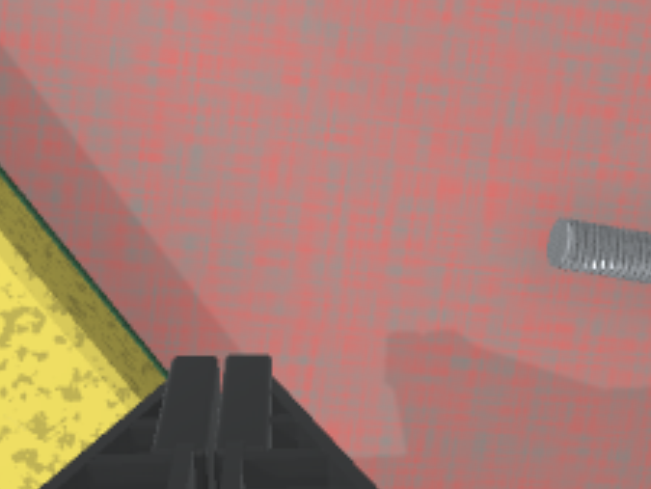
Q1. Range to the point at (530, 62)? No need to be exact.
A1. Estimated at 0.21 m.

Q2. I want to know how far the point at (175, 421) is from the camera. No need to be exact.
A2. 0.12 m or so.

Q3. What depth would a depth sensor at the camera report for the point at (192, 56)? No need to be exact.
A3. Around 0.20 m.

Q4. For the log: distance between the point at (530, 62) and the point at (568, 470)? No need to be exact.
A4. Around 0.08 m, point to point.

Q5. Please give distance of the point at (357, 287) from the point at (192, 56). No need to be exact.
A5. It comes to 0.05 m.

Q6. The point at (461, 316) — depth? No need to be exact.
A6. About 0.22 m from the camera.

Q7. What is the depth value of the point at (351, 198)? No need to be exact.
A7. I'd estimate 0.21 m.

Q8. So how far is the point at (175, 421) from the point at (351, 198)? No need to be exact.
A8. That's roughly 0.09 m.

